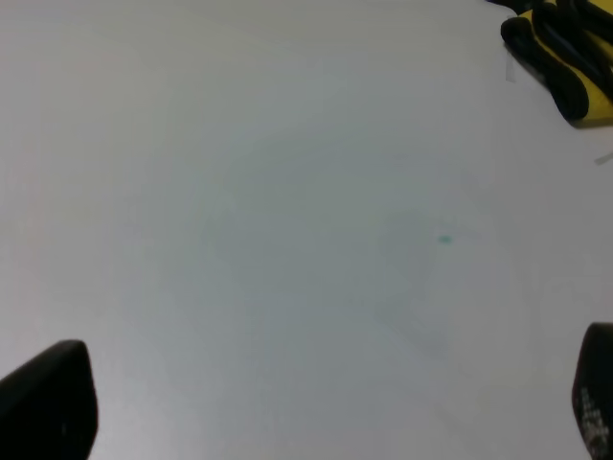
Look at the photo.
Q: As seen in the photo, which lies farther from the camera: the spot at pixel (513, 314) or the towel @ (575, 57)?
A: The towel @ (575, 57)
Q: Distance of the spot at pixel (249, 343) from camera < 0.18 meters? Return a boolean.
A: False
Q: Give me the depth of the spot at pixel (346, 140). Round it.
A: 45 centimeters
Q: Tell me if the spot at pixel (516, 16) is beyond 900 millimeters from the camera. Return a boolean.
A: False
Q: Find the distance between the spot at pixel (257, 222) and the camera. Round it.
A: 40 centimeters
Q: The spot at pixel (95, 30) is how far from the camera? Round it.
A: 54 centimeters
